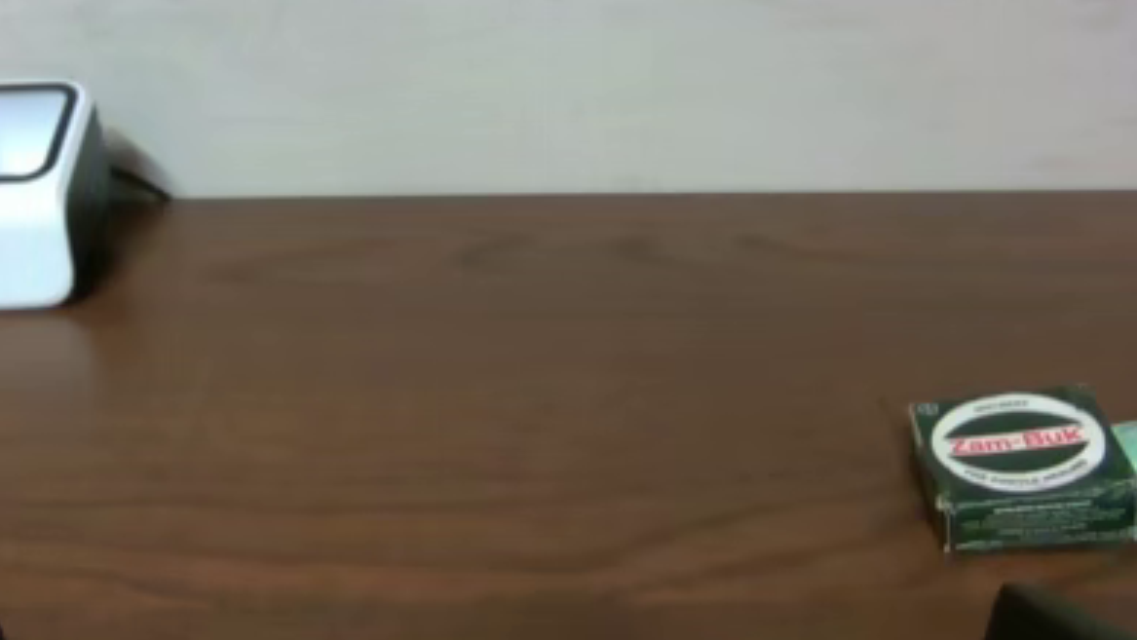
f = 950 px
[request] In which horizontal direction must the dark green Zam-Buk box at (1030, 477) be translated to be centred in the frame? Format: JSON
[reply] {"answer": "left"}
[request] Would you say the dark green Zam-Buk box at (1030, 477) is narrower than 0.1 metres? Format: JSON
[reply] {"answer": true}
